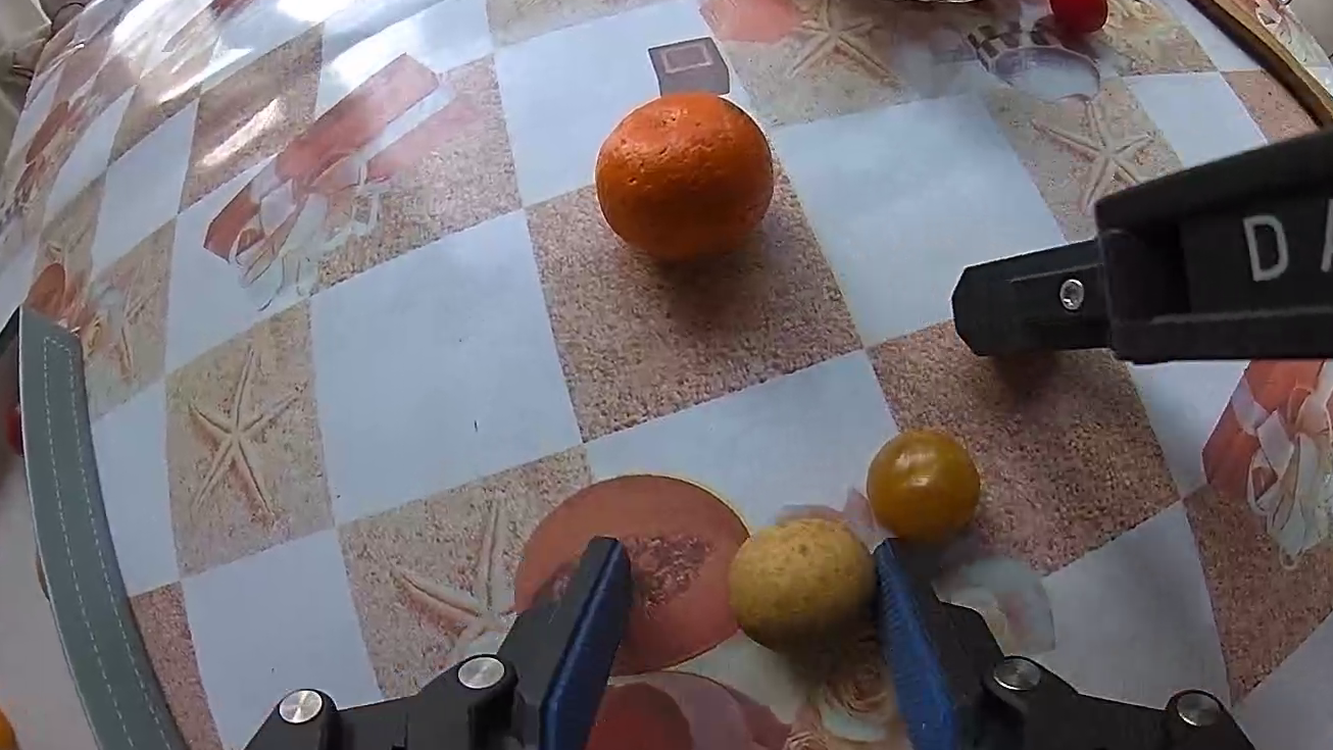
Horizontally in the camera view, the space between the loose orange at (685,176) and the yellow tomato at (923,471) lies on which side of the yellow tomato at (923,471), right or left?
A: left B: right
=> A
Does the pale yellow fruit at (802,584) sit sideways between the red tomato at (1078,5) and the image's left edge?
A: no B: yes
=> B
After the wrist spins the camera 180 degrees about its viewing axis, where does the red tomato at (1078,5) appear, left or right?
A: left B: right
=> A
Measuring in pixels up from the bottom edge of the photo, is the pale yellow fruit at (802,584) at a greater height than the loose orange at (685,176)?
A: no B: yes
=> A
